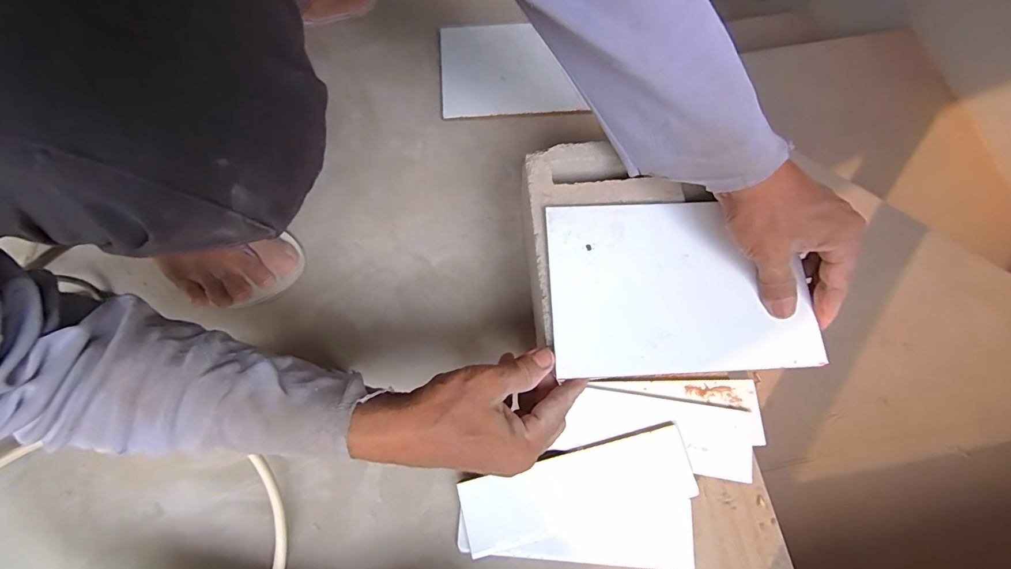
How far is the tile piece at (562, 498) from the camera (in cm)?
38.7
